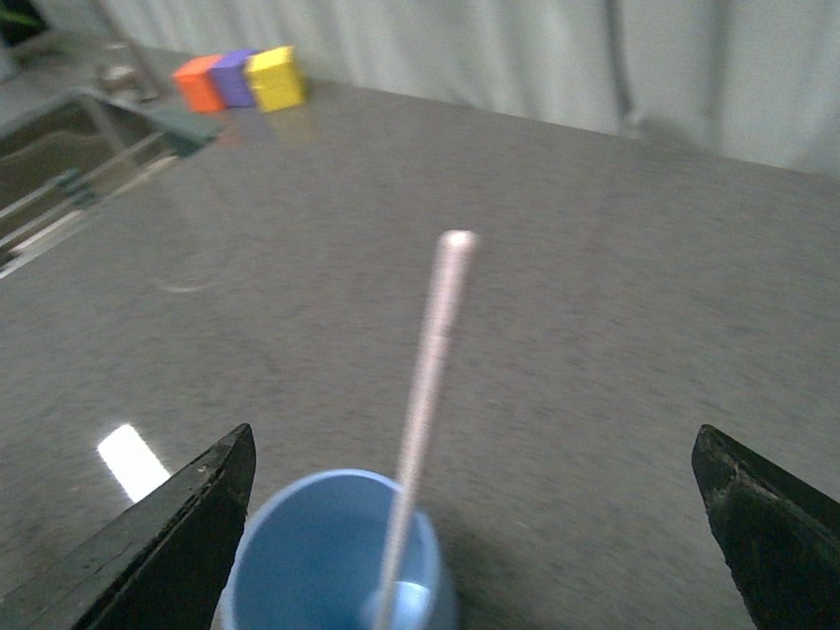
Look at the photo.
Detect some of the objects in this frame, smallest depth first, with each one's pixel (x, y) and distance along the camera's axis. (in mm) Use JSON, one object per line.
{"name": "yellow block", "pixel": [274, 80], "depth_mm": 722}
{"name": "purple block", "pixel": [227, 75], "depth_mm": 753}
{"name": "orange block", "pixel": [193, 79], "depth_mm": 768}
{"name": "metal faucet", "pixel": [141, 76], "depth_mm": 880}

